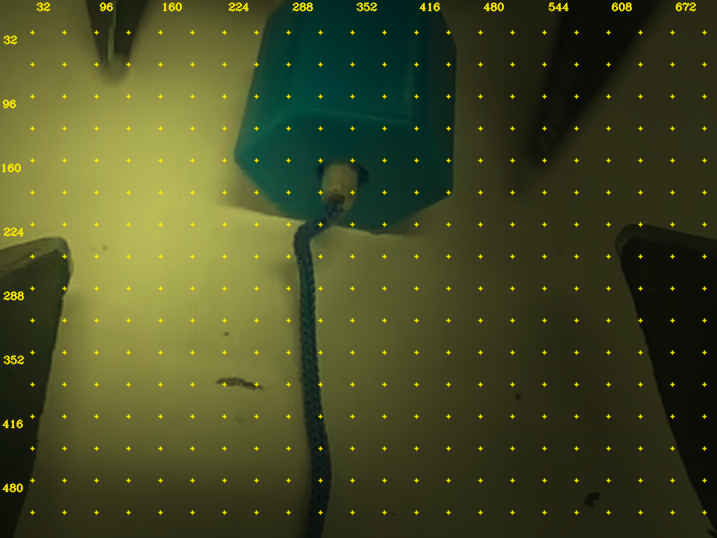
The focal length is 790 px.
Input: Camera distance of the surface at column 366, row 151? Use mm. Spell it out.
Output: one hundred seven millimetres
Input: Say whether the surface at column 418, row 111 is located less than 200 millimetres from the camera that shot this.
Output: yes
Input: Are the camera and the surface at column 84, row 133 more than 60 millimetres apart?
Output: yes
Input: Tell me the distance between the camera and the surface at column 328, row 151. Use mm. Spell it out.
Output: one hundred seven millimetres
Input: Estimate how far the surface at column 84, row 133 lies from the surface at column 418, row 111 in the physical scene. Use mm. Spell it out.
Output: fifty-eight millimetres
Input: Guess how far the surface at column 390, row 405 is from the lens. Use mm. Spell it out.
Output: one hundred thirteen millimetres
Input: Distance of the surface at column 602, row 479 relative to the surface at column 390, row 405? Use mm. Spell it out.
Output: thirty millimetres
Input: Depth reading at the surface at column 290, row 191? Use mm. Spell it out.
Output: one hundred eighteen millimetres
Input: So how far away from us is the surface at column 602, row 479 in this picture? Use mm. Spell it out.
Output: one hundred twelve millimetres
